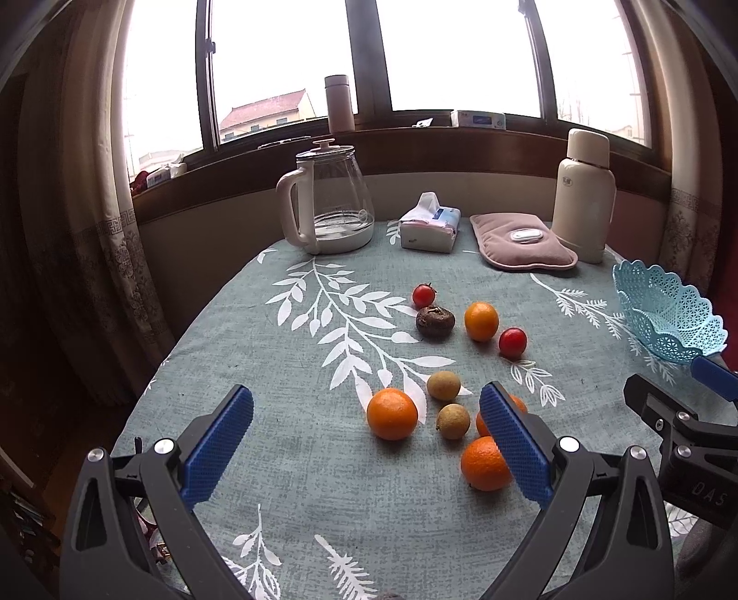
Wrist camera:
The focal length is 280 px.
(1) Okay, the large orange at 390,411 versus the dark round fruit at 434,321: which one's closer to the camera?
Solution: The large orange is closer to the camera.
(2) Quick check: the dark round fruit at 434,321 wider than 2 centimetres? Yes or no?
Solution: yes
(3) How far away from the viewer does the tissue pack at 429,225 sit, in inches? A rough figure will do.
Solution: The camera is 18 inches from the tissue pack at 429,225.
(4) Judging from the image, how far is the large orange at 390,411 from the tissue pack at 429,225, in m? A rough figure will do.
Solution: It comes to 0.35 metres.
